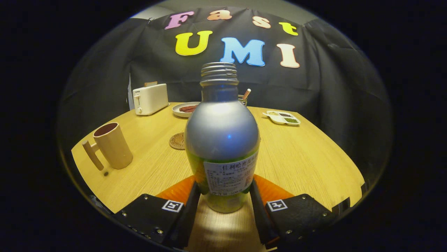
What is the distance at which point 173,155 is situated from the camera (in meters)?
0.259

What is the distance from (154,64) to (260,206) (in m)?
1.160

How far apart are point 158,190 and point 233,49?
37.09 inches

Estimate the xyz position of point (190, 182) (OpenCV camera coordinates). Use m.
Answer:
(-0.042, 0.068, 0.116)

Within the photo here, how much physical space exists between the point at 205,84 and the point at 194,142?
0.159 ft

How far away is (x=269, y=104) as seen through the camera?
2.426 feet

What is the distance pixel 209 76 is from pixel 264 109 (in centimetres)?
59.9

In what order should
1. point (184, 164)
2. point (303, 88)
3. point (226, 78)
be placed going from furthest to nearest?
1. point (303, 88)
2. point (184, 164)
3. point (226, 78)

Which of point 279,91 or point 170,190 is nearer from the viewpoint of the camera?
point 170,190

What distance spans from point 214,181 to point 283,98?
31.16 inches

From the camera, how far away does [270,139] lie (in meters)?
0.342

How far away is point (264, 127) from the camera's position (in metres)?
0.410

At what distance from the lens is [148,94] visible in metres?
0.450

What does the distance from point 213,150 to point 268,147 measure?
0.265m

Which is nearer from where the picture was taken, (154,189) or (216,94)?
(216,94)

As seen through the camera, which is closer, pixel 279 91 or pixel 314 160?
pixel 314 160

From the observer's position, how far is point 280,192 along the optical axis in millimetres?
89

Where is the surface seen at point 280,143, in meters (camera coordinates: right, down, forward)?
(0.166, 0.044, 0.321)

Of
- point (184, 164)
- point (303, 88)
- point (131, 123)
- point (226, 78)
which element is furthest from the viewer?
point (303, 88)

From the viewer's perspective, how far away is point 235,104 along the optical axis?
82mm

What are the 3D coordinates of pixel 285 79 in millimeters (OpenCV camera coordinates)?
(410, -408, 642)

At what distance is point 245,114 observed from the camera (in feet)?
0.268

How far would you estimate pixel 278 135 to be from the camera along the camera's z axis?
361 millimetres
